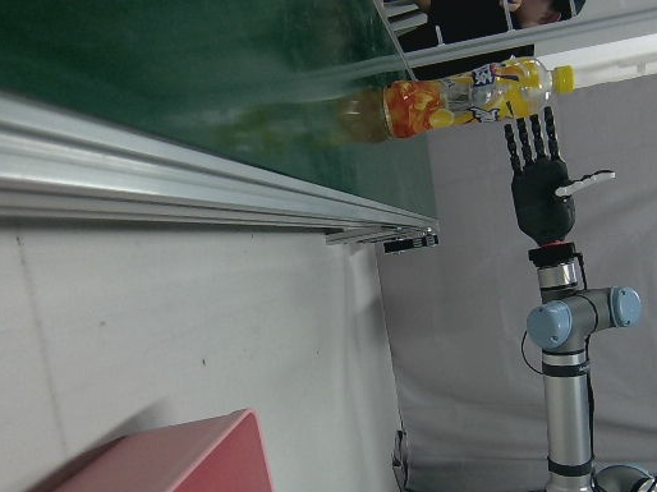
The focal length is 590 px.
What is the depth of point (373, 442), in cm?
126.2
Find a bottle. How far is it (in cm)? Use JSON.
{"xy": [505, 99], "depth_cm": 84.8}
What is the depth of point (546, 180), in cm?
106.6
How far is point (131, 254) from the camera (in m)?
0.504
